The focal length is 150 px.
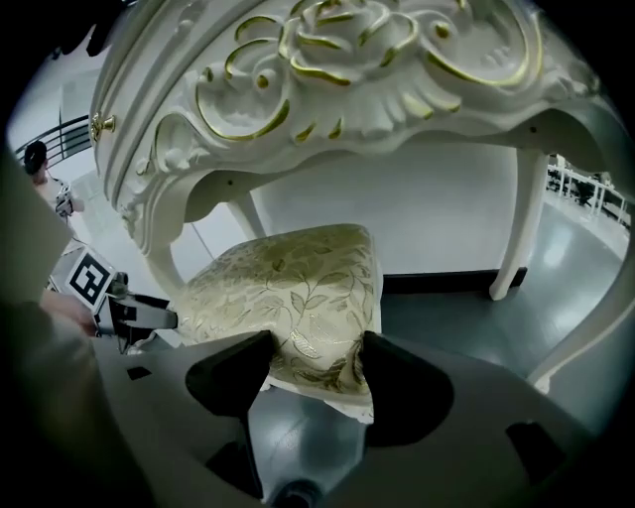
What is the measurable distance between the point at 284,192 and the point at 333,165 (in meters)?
0.20

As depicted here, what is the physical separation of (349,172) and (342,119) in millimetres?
422

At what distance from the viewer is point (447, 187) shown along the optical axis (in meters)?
0.32

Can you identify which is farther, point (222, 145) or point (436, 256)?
point (436, 256)

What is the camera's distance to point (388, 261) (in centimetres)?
52.7

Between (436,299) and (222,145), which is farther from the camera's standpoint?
(436,299)

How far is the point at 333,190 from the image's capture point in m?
0.45

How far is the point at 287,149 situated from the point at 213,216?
2.799 feet

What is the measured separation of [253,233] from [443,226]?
2.146 feet

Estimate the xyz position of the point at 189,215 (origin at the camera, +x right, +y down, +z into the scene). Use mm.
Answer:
(-354, -115, 328)

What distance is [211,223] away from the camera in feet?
2.38

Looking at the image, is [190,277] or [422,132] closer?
[422,132]

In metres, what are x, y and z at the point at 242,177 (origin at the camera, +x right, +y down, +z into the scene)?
(-0.235, -0.251, 0.404)

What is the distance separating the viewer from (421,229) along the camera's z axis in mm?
419

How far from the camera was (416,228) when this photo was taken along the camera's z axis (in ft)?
1.39

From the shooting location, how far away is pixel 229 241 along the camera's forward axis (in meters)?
0.76

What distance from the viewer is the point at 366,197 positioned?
1.394ft

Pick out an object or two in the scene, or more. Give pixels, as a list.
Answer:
- white dressing table (346,68)
